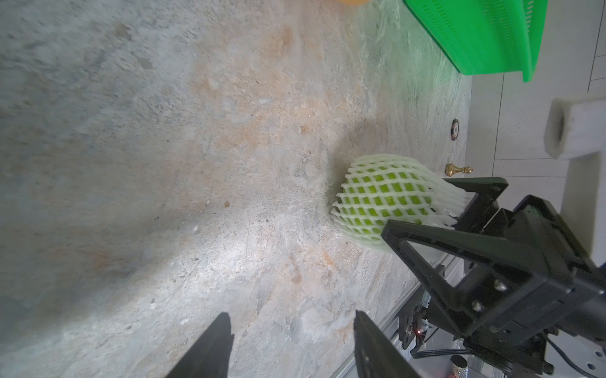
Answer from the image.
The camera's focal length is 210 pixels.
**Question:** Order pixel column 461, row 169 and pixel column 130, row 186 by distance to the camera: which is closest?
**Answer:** pixel column 130, row 186

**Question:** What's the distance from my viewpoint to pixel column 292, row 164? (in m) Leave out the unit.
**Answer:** 0.171

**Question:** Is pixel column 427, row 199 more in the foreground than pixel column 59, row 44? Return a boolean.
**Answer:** false

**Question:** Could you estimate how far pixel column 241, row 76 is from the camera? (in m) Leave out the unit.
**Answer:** 0.136

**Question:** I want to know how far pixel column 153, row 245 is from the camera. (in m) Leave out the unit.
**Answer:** 0.115

